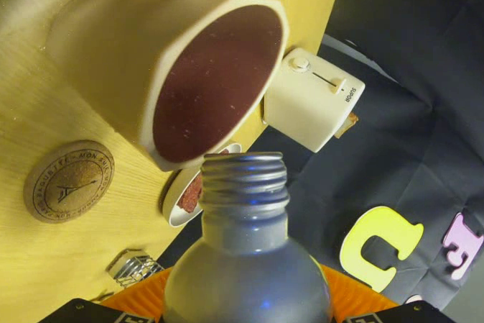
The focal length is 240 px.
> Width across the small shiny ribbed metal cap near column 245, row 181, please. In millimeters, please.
about 29 mm
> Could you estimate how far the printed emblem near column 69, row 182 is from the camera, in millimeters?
about 163 mm
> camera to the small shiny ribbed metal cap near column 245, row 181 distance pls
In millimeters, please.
about 77 mm
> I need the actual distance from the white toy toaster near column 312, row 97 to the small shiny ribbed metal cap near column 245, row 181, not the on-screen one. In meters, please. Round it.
about 0.35 m
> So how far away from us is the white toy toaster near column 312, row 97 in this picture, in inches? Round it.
about 15 in
